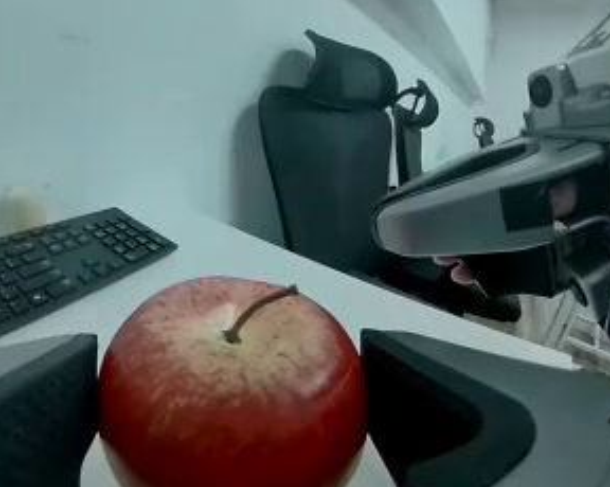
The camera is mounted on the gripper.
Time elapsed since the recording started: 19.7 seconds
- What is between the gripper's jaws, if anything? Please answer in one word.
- Apple
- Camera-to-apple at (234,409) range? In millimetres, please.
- Around 70 mm.
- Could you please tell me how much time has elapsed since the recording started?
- 19.7 seconds
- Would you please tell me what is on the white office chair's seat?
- The office chair is black, not white.
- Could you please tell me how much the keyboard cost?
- I can't tell the keyboard's price from a photo.
